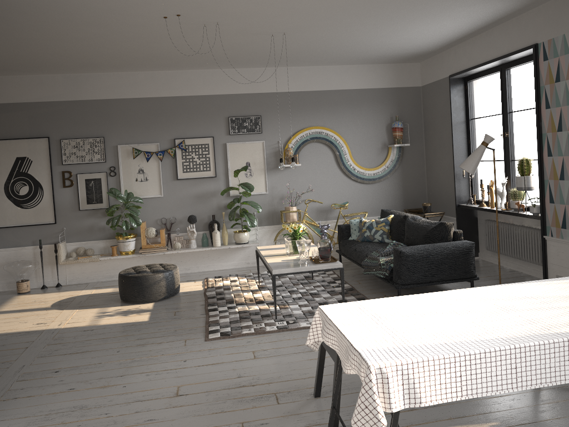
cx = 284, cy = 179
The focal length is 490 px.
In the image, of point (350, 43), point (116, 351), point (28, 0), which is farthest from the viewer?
point (350, 43)

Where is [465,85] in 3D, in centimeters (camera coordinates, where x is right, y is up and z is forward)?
(256, 134, 696)

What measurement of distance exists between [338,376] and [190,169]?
513cm

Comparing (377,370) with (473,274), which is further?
(473,274)

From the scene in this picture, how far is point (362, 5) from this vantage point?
15.4 feet

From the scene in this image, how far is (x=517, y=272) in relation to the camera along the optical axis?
6128mm

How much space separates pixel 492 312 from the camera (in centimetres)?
233

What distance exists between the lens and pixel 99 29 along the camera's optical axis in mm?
4917

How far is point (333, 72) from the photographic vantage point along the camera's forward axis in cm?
764

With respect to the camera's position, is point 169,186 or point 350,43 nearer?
point 350,43

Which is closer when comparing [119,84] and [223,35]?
[223,35]

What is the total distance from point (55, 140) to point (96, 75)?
1.09 m

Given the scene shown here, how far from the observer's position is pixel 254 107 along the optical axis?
745 cm

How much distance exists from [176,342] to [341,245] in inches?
121

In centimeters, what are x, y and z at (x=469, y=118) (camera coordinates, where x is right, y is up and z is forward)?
(261, 86, 691)

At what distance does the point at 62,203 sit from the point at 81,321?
7.69ft

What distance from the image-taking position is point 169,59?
646 centimetres

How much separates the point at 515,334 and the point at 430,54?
593cm

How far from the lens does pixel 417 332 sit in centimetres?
214

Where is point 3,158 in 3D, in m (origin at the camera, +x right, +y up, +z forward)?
(-3.92, 0.30, 6.86)

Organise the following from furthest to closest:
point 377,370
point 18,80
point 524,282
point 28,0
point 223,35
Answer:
1. point 18,80
2. point 223,35
3. point 28,0
4. point 524,282
5. point 377,370

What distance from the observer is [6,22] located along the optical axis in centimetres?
452

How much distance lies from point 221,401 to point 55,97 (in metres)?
5.36
